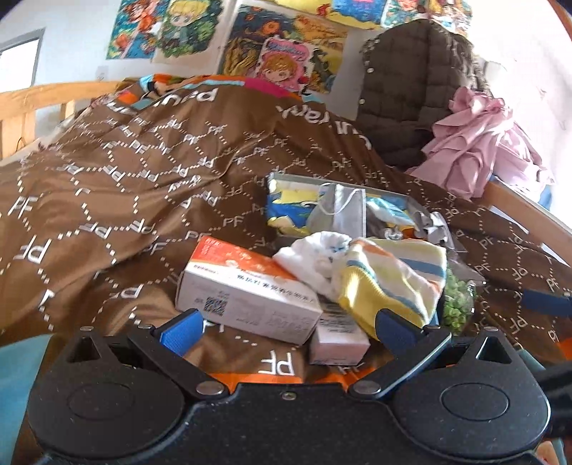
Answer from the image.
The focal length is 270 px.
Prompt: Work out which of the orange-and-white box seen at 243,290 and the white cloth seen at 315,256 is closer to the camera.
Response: The orange-and-white box

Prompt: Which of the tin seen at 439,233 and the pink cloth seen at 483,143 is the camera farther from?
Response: The pink cloth

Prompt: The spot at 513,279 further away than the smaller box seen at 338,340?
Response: Yes

